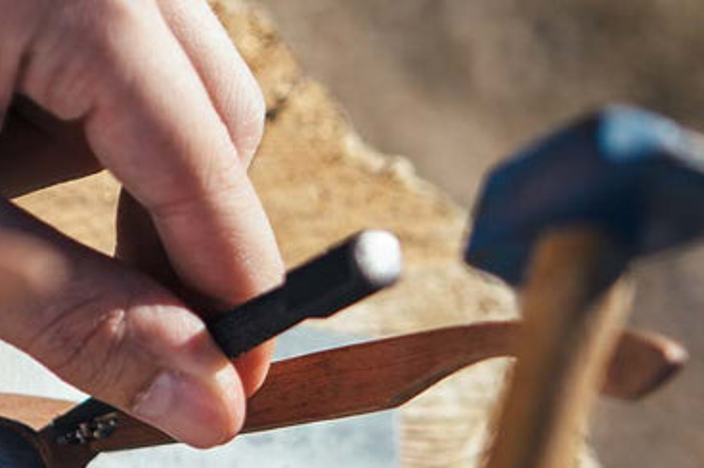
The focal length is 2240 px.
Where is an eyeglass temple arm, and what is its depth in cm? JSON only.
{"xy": [406, 375], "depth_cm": 53.8}
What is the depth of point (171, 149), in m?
0.516
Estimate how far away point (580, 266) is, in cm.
38.4
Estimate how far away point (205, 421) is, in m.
0.518
